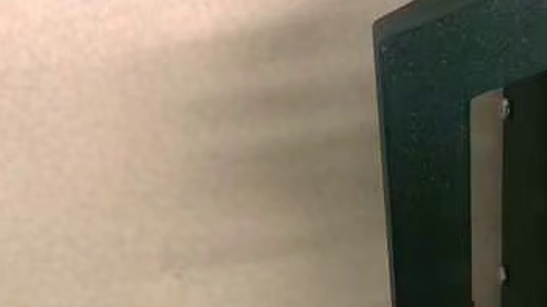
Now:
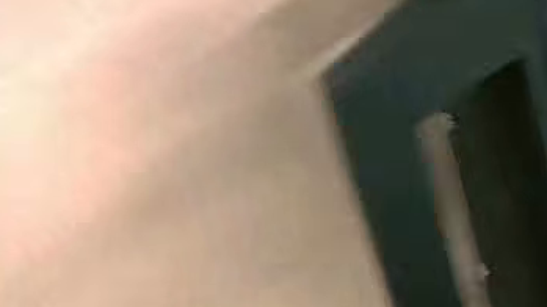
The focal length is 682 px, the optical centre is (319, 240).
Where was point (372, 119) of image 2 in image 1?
moved
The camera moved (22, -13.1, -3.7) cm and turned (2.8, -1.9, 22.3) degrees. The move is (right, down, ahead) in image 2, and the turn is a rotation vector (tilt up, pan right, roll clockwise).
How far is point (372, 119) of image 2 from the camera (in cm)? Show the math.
In image 1: it moved, so can't triangulate
Depth: about 12.8 cm
